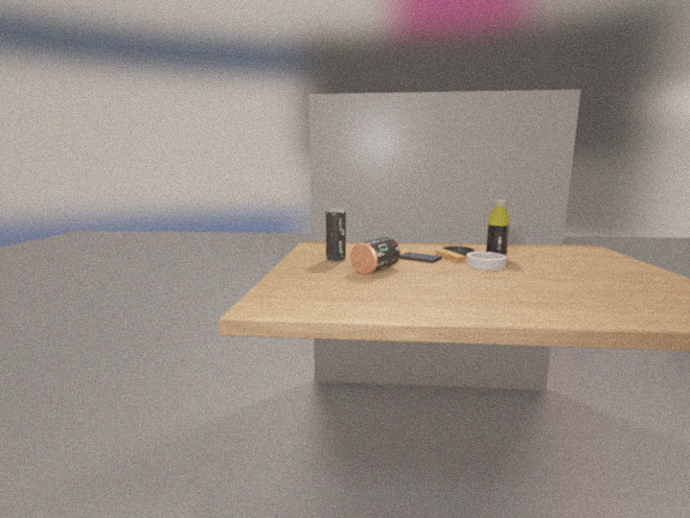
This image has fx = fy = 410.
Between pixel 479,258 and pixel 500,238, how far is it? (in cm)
12
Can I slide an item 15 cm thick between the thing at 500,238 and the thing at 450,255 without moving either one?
No.
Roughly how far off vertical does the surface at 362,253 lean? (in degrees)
0
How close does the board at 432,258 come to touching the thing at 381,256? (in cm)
9
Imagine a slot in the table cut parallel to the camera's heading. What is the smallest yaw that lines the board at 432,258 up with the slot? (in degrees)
55
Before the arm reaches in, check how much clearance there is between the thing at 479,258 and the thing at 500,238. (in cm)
2
